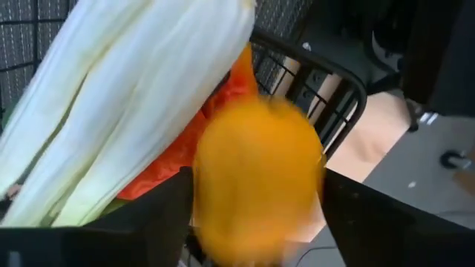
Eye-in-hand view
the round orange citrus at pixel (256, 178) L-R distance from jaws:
Left: 0.2 centimeters.
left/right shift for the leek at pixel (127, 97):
Left: 5.0 centimeters.
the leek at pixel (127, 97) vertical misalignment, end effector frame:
Up: 3.8 centimeters.
